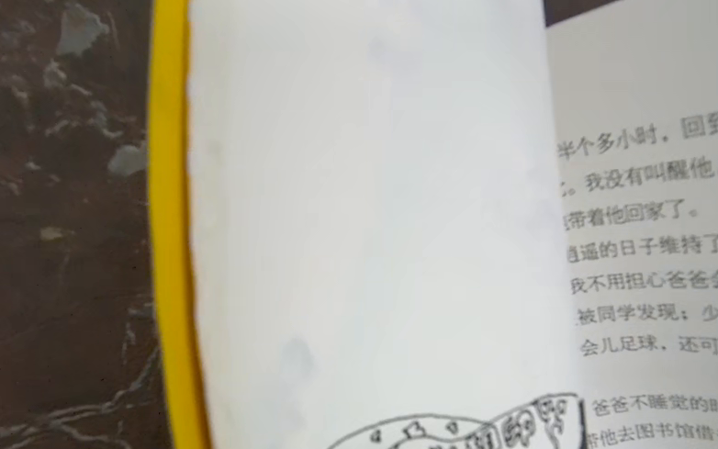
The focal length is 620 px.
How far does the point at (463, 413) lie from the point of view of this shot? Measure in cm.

About 9.7 centimetres.

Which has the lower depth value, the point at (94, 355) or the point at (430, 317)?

The point at (430, 317).

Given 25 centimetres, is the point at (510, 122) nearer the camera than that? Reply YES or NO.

YES.

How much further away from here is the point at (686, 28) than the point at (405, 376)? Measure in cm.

About 3.8 centimetres.

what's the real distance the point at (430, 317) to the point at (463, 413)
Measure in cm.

About 1.5 centimetres.

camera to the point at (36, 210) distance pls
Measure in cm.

About 13.7 centimetres.

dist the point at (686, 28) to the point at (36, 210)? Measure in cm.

About 14.0 centimetres.

